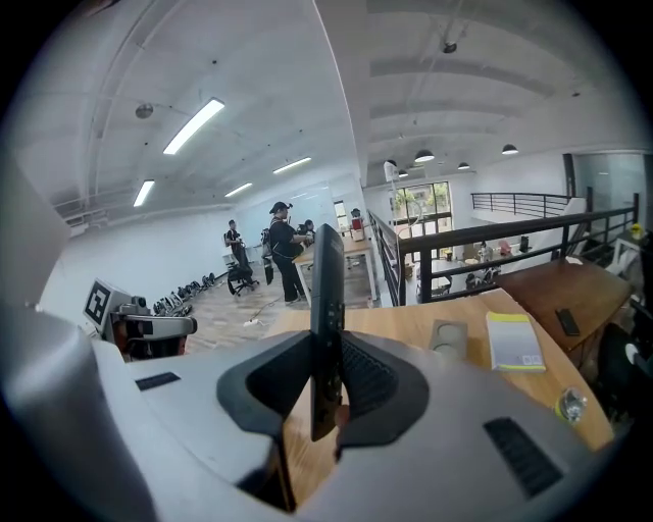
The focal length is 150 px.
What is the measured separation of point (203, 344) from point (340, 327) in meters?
2.686

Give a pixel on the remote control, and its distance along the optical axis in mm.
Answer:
(328, 305), 105 mm

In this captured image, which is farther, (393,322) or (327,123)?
(327,123)

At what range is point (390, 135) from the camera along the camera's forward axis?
11.757ft

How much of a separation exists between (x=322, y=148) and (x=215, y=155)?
3046 mm

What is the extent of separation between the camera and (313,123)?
9.894 feet

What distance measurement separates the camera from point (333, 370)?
0.097m

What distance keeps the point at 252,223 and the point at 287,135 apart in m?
3.348

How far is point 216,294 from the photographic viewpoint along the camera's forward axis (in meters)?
3.523

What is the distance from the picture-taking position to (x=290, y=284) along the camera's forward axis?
8.106 ft

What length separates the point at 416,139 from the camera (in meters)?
3.715

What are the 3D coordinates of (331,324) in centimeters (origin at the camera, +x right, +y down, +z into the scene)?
(0.3, 4.7, 10.2)

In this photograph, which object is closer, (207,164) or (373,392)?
(373,392)

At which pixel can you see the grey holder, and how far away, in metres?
(447, 335), 0.377 metres

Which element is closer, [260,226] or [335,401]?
[335,401]

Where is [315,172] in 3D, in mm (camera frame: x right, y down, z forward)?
(-388, -2847, 4753)

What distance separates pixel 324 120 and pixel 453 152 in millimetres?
4998

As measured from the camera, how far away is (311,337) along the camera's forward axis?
9.9 centimetres

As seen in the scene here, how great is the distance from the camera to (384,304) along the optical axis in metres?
1.653
